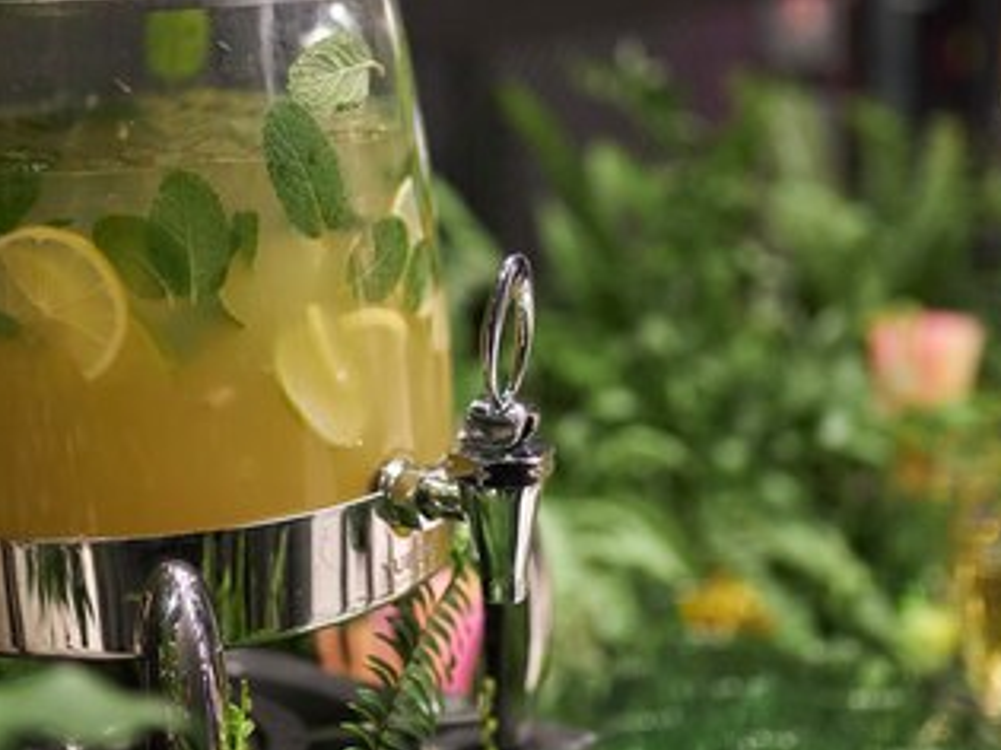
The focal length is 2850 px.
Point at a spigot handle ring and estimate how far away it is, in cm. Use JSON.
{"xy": [506, 332], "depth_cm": 124.9}
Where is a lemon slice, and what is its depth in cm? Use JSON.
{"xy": [52, 290], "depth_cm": 116.3}
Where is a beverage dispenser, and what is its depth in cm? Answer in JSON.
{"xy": [141, 252], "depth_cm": 116.2}
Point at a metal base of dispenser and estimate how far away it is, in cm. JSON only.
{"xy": [93, 602], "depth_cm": 117.8}
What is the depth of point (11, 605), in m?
1.19
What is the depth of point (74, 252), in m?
1.16
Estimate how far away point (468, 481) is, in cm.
122.4
